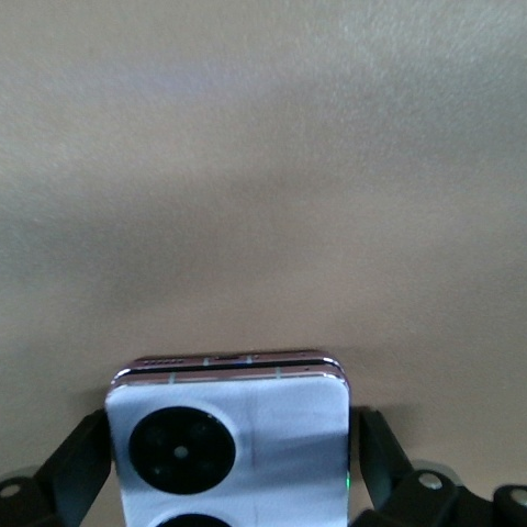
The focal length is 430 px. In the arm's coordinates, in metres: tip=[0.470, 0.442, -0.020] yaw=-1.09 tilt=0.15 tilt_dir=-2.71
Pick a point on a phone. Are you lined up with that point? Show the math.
Phone: pixel (227, 439)
Where the gripper would land: (234, 419)
Gap right in the image: about 0.000 m
Gap up in the image: about 0.013 m, ignoring height (the point only appears below the landing spot because of the viewpoint)
Image right, in the arm's axes = (cos(yaw), sin(yaw)) = (cos(-1.09), sin(-1.09)) = (0.462, -0.887)
Image up, in the arm's axes = (-sin(yaw), cos(yaw)) = (0.887, 0.462)
Move = gap right * image right + gap up * image up = 0.000 * (0.462, -0.887) + 0.013 * (0.887, 0.462) = (0.012, 0.006) m
Target = tip + move = (0.470, 0.442) + (0.012, 0.006) = (0.482, 0.448) m
Length of the move = sqrt(0.012^2 + 0.006^2) = 0.013 m
Lined up (within 0.02 m)? 0.013 < 0.02, so yes
